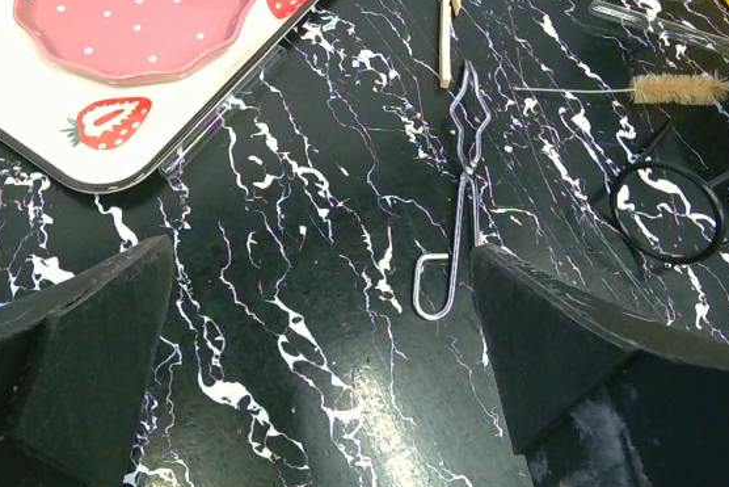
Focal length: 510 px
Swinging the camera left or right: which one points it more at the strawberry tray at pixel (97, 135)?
Left.
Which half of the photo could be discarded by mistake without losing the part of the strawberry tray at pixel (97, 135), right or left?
Right.
